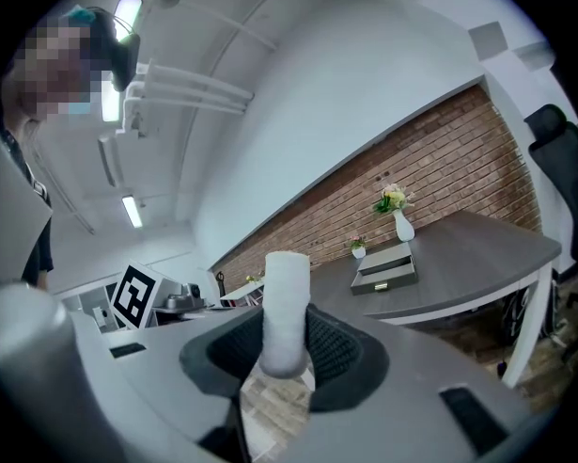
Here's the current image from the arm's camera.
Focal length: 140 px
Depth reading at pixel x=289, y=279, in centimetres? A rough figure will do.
around 10 centimetres
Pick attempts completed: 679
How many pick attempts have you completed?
I have completed 679 pick attempts.
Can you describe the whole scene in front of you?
I'm in a bright indoor room with white walls, a brick-patterned section of wall and pipes along the ceiling. A white cylindrical object is between my dark gripper fingers, and beyond it is a grey table with flowers in white vases and a grey box. A person is partly visible at the left, near a black and white square marker.
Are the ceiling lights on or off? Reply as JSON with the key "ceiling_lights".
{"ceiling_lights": "on"}
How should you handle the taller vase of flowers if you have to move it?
I should grip the vase gently around its body and keep it upright while moving slowly, so it doesn't tip or drop its flowers.
